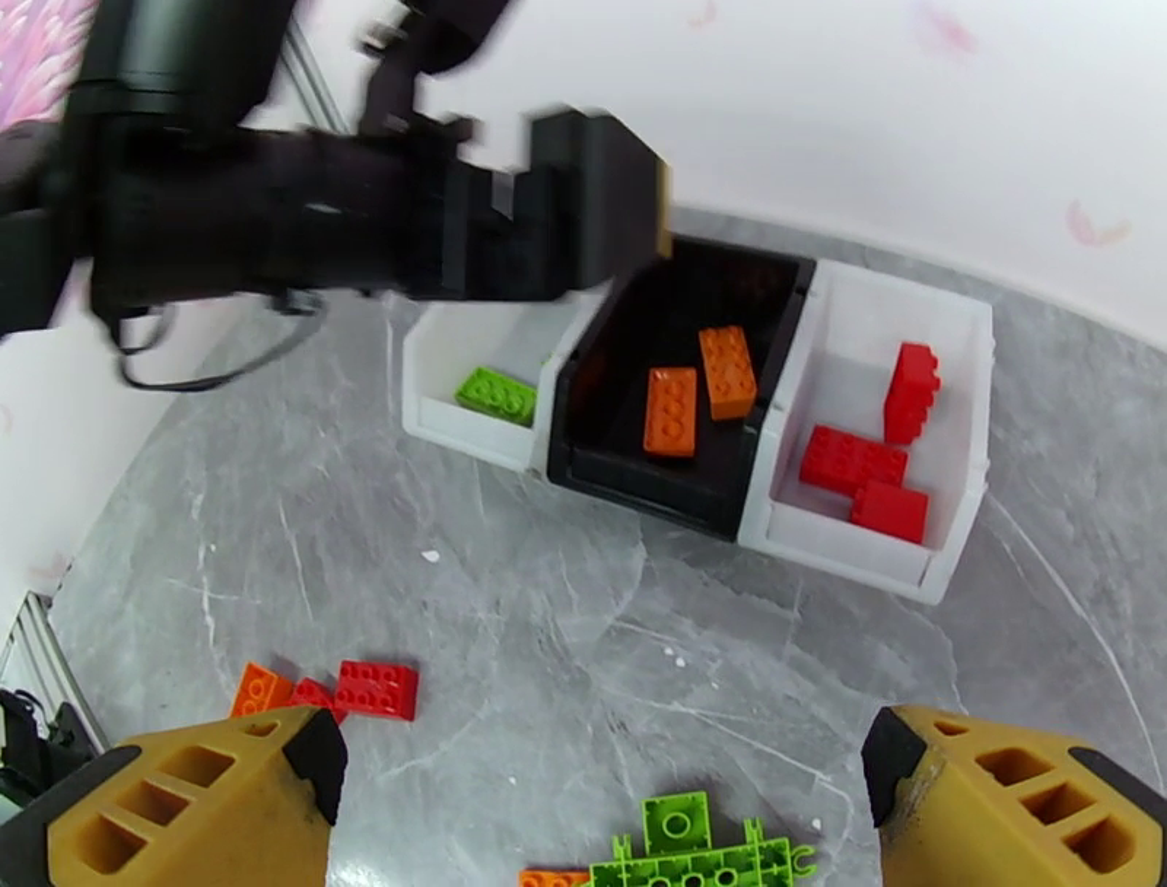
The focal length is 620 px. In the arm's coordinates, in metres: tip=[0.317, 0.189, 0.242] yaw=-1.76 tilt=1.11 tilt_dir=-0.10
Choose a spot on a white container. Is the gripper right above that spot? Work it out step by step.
White container: at (861, 312)
Going straight down, the gripper lands at: (686, 800)
Gap right in the picture ≈ 0.141 m
Gap up in the picture ≈ 0.272 m
Picture right, in the arm's axes = (cos(yaw), sin(yaw)) = (cos(-1.76), sin(-1.76)) = (-0.188, -0.982)
Picture up, in the arm's axes = (-sin(yaw), cos(yaw)) = (0.982, -0.188)
Move = gap right × picture right + gap up × picture up = 0.141 × (-0.188, -0.982) + 0.272 × (0.982, -0.188) = (0.241, -0.190) m
Target = tip + move = (0.317, 0.189) + (0.241, -0.190) = (0.558, -0.001) m
Distance to move = √(0.241² + (-0.190)²) = 0.307 m
Lined up (within 0.02 m)? 0.307 ≥ 0.02, so no
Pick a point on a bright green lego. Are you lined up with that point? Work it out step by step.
Bright green lego: at (487, 393)
Going straight down, the gripper lands at: (686, 800)
Gap right in the picture ≈ -0.123 m
Gap up in the picture ≈ 0.278 m
Picture right, in the arm's axes = (cos(yaw), sin(yaw)) = (cos(-1.76), sin(-1.76)) = (-0.188, -0.982)
Picture up, in the arm's axes = (-sin(yaw), cos(yaw)) = (0.982, -0.188)
Move = gap right × picture right + gap up × picture up = -0.123 × (-0.188, -0.982) + 0.278 × (0.982, -0.188) = (0.296, 0.069) m
Target = tip + move = (0.317, 0.189) + (0.296, 0.069) = (0.613, 0.258) m
Distance to move = √(0.296² + 0.069²) = 0.304 m
Lined up (within 0.02 m)? 0.304 ≥ 0.02, so no
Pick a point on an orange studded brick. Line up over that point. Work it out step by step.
Orange studded brick: at (670, 417)
Going straight down, the gripper lands at: (686, 800)
Gap right in the picture ≈ 0.005 m, after correcting for the viewing angle (in raw pixels, the point is left of the landing spot)
Gap up in the picture ≈ 0.233 m
Picture right, in the arm's axes = (cos(yaw), sin(yaw)) = (cos(-1.76), sin(-1.76)) = (-0.188, -0.982)
Picture up, in the arm's axes = (-sin(yaw), cos(yaw)) = (0.982, -0.188)
Move = gap right × picture right + gap up × picture up = 0.005 × (-0.188, -0.982) + 0.233 × (0.982, -0.188) = (0.228, -0.049) m
Target = tip + move = (0.317, 0.189) + (0.228, -0.049) = (0.545, 0.140) m
Distance to move = √(0.228² + (-0.049)²) = 0.233 m
Lined up to begin with (within 0.02 m)? 0.233 ≥ 0.02, so no
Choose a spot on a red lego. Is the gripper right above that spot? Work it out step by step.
Red lego: at (371, 687)
Going straight down, the gripper lands at: (686, 800)
Gap right in the picture ≈ -0.181 m
Gap up in the picture ≈ 0.063 m
Picture right, in the arm's axes = (cos(yaw), sin(yaw)) = (cos(-1.76), sin(-1.76)) = (-0.188, -0.982)
Picture up, in the arm's axes = (-sin(yaw), cos(yaw)) = (0.982, -0.188)
Move = gap right × picture right + gap up × picture up = -0.181 × (-0.188, -0.982) + 0.063 × (0.982, -0.188) = (0.096, 0.166) m
Target = tip + move = (0.317, 0.189) + (0.096, 0.166) = (0.413, 0.355) m
Distance to move = √(0.096² + 0.166²) = 0.192 m
Lined up (within 0.02 m)? 0.192 ≥ 0.02, so no
